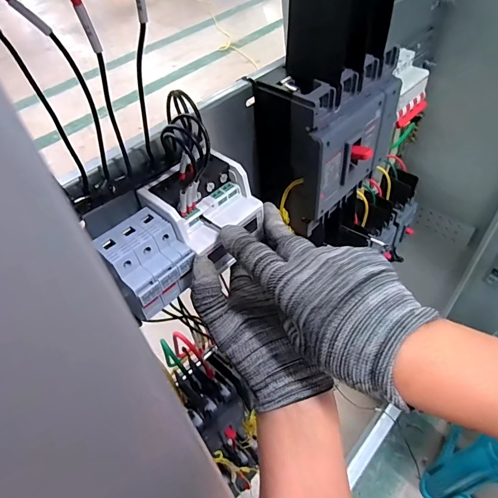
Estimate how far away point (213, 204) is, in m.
0.293
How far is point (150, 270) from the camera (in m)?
0.277
